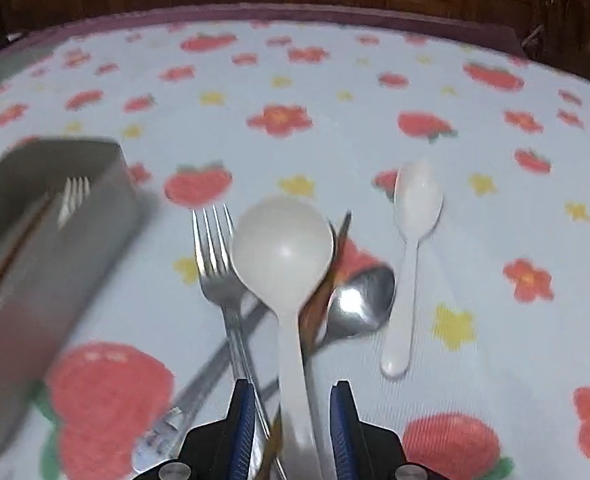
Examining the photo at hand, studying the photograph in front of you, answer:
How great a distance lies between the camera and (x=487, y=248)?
0.797 ft

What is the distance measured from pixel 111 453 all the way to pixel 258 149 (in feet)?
0.792

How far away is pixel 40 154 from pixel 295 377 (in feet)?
0.824

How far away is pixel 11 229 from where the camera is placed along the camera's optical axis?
0.904 ft

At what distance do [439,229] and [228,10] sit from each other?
1118 millimetres

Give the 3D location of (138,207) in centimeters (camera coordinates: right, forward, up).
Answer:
(-10.2, 26.0, 2.3)

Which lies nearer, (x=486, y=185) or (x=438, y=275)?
(x=438, y=275)

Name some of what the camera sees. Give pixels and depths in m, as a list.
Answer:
- large white spoon [285,242]: 0.223 m
- tray [24,323]: 0.173 m
- fork [214,249]: 0.247 m

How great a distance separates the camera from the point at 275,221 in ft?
0.749

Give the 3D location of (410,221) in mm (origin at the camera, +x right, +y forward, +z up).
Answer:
(72, 254, 12)

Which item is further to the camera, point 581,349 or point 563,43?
point 563,43

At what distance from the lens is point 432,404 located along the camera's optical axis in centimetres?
17.5

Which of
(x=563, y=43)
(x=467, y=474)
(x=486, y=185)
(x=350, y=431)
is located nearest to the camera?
(x=350, y=431)

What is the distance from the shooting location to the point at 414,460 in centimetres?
15.7

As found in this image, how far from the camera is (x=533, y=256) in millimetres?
237

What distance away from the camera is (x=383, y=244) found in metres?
0.248

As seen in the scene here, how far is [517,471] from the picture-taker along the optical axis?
0.147 metres

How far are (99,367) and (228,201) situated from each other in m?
0.139
